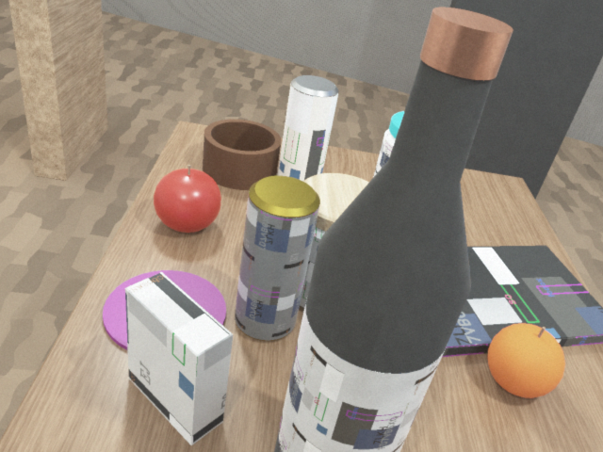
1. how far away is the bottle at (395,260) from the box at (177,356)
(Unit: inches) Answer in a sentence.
They're about 6.8 in apart.
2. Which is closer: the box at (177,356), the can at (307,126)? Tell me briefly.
Closer: the box
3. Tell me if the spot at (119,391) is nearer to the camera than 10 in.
No
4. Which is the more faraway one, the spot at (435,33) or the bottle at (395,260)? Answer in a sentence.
The bottle at (395,260) sits farther back.
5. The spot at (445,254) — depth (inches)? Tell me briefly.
8.9 in.
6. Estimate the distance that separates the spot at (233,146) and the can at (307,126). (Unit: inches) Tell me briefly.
Close to 5.6 in.
